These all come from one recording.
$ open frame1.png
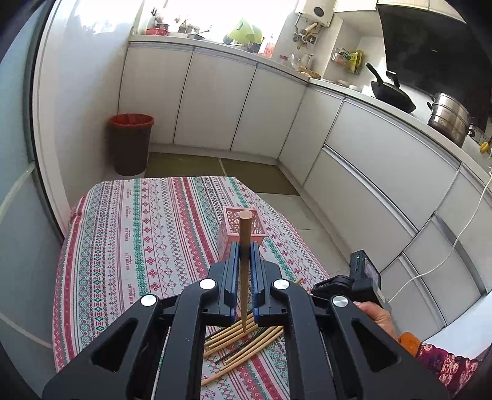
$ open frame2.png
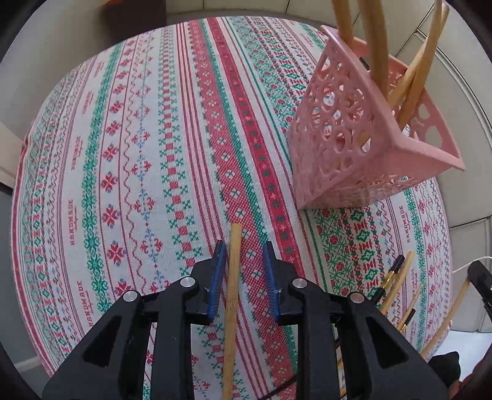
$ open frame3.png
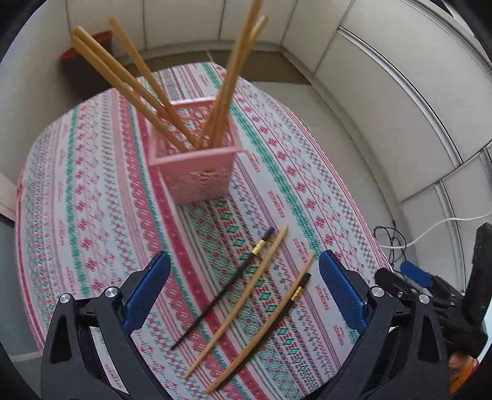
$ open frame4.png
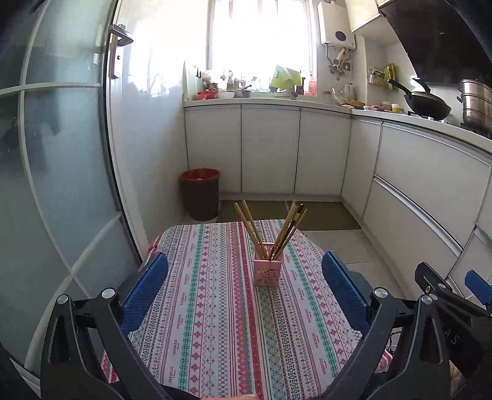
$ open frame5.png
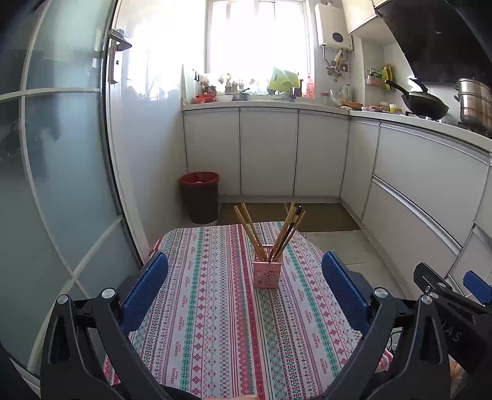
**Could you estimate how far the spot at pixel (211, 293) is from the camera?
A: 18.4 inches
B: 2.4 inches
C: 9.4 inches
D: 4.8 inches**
A

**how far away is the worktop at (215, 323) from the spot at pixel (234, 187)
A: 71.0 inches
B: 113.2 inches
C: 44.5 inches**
C

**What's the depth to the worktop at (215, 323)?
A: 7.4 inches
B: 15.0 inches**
B

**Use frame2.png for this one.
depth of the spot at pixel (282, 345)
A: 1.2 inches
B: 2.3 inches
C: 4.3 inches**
C

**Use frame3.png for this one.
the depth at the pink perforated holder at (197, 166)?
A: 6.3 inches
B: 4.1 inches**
A

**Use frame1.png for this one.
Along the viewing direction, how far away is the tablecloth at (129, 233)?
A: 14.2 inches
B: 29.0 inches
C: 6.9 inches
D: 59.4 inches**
A

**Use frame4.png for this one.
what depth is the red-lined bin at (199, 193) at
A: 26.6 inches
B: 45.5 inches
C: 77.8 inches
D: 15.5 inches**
B

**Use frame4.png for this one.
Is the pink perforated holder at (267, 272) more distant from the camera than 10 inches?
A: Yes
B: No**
A

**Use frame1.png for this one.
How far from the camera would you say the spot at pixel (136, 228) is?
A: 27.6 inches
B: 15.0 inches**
B

